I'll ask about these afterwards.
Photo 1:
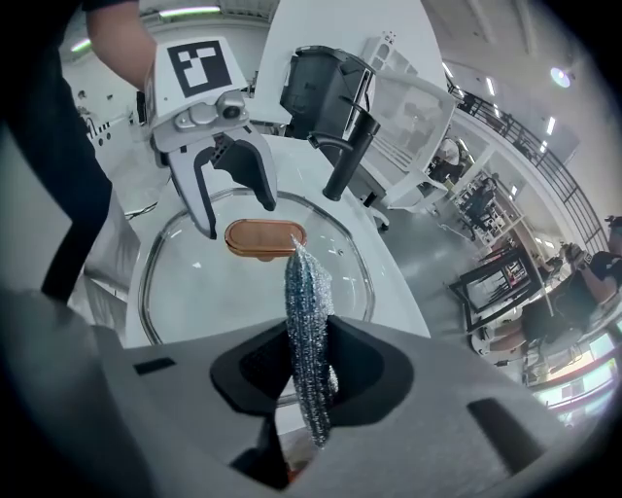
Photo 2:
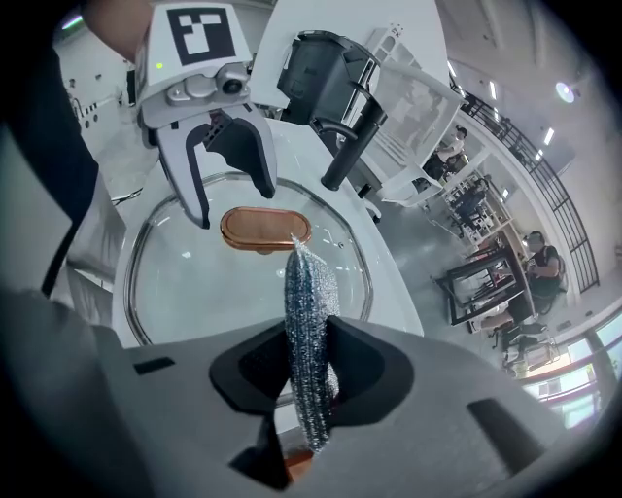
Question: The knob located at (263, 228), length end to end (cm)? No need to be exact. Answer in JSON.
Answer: {"answer_cm": 7}

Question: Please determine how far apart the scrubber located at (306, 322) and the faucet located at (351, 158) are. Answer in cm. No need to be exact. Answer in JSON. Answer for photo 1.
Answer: {"answer_cm": 28}

